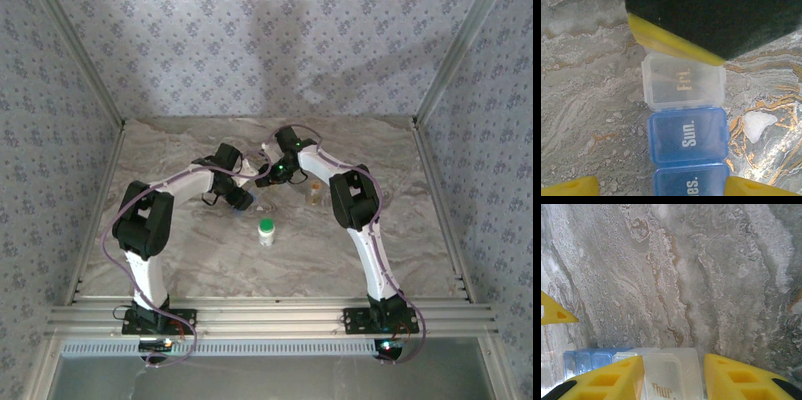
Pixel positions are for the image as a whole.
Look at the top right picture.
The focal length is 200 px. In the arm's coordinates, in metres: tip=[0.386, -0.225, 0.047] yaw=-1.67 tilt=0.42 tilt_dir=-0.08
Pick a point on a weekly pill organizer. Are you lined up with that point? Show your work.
Weekly pill organizer: pixel (688, 158)
Spot straight below the gripper: (661, 182)
Error right in the image ≈ 0.014 m
Error up in the image ≈ 0.011 m
Image right, in the arm's axes = (cos(yaw), sin(yaw)) = (cos(-1.67), sin(-1.67)) = (-0.099, -0.995)
Image up, in the arm's axes = (-sin(yaw), cos(yaw)) = (0.995, -0.099)
Move = error right × image right + error up × image up = 0.014 × (-0.099, -0.995) + 0.011 × (0.995, -0.099) = (0.010, -0.015) m
New position = tip + move = (0.386, -0.225) + (0.010, -0.015) = (0.396, -0.240) m
Distance to move = √(0.010² + (-0.015)²) = 0.018 m
Lined up (within 0.02 m)? 0.018 < 0.02, so yes
